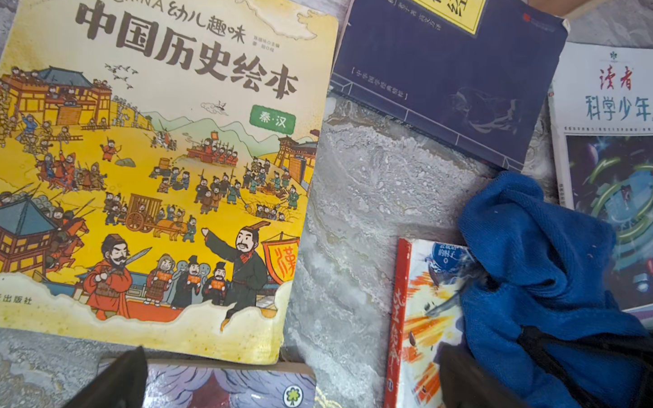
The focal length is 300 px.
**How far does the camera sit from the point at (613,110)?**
33.2 centimetres

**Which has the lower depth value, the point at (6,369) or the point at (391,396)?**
The point at (6,369)

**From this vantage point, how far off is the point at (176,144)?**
18.1 centimetres

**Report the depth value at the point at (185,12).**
18.5 centimetres

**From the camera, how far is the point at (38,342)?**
15.5 centimetres

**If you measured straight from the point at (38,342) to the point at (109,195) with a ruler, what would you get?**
8.4 centimetres

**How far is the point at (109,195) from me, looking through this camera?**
16.7 centimetres

